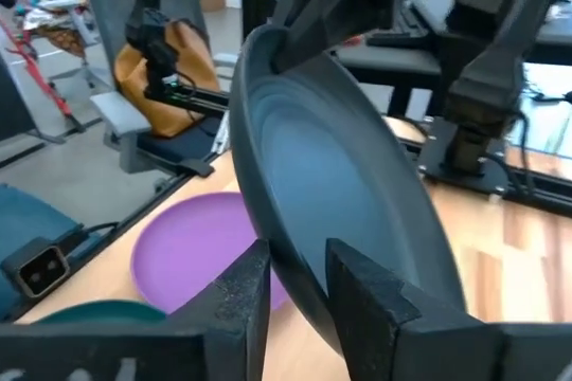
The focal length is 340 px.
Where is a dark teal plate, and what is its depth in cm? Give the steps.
Position in the image: (107, 311)
Edge pixels: (55, 312), (161, 311)
Size in the image = sqrt((161 - 55)^2 + (312 - 311)^2) = 106 px
True size ≈ 9.8 cm
Depth = focal length * true size / size in the image = 340 * 9.8 / 106 = 31.4 cm
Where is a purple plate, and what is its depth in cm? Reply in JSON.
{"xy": [199, 234], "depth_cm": 43.1}
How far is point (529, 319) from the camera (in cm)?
35.0
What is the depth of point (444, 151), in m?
0.555
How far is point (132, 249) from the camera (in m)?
0.385
